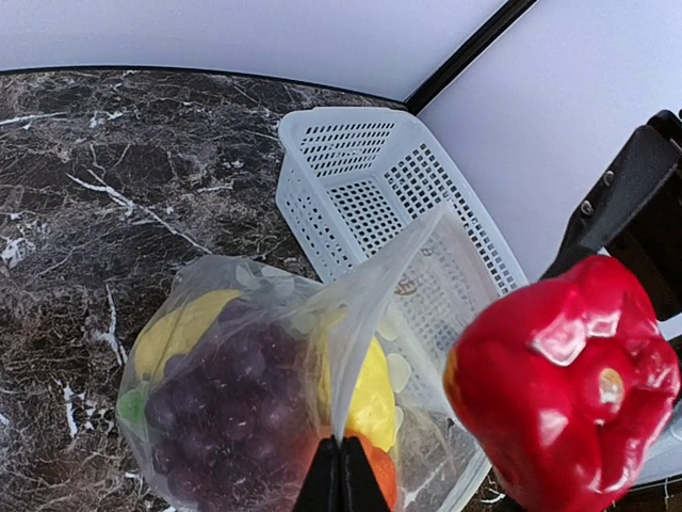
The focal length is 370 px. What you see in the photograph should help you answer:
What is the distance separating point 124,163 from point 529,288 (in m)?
0.37

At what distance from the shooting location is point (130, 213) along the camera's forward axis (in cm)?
31.0

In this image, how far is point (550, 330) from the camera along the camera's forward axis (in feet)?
0.24

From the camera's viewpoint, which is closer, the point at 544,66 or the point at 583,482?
the point at 583,482

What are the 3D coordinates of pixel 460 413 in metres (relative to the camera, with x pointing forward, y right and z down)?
(0.086, 0.034, 0.041)

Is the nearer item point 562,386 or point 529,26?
point 562,386

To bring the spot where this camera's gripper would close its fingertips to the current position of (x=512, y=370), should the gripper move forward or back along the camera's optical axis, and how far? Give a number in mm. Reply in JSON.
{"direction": "back", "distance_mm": 19}

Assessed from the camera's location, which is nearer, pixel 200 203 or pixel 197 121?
pixel 200 203

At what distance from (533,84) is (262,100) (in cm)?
52.5

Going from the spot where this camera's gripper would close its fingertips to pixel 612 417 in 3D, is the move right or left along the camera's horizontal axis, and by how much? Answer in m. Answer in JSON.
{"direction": "right", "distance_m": 0.065}

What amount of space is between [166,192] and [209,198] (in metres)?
0.05

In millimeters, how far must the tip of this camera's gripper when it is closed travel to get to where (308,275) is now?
302

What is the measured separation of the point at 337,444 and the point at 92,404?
0.785 feet

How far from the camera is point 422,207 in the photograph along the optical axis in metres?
0.51

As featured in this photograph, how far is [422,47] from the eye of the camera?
0.62 meters

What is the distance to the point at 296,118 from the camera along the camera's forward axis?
1.088 feet

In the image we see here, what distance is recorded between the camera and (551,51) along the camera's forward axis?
1.799 ft

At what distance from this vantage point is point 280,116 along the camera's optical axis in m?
0.49

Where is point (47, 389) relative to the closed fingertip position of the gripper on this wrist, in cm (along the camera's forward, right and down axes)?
(11.4, -21.8, 4.6)

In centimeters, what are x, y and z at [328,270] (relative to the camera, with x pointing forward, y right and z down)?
(38.0, -0.3, 1.3)

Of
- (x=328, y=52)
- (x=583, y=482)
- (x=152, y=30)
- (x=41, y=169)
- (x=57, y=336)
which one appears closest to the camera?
(x=583, y=482)

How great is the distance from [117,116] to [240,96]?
179 millimetres

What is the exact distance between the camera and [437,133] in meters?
0.79

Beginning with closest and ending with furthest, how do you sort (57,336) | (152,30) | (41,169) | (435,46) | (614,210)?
(614,210) → (57,336) → (41,169) → (152,30) → (435,46)

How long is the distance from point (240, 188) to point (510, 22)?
649mm

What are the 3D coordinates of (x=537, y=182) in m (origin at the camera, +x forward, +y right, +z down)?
(0.631, 0.404, -0.146)

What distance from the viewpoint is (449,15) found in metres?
0.56
